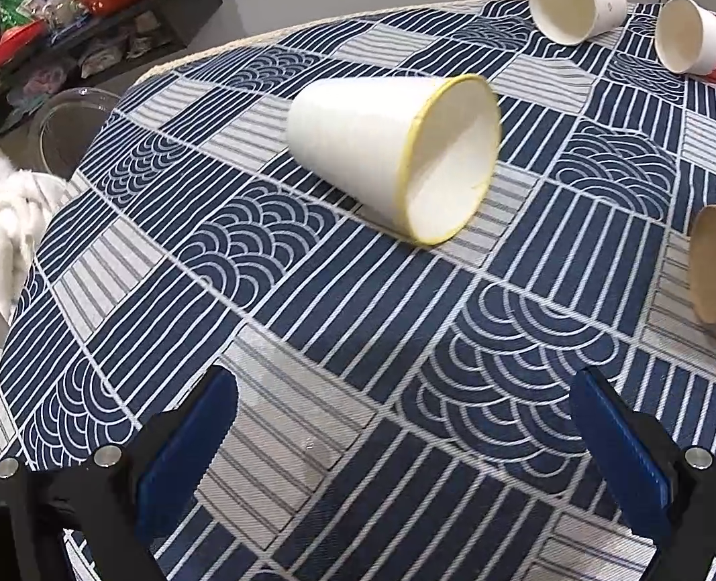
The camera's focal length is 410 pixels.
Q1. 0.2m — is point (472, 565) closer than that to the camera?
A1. Yes

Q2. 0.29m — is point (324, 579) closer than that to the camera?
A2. Yes

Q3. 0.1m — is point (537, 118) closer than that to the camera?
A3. No

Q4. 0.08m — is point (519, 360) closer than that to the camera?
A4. No

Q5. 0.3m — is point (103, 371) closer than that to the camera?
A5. Yes

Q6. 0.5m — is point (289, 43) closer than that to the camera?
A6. Yes

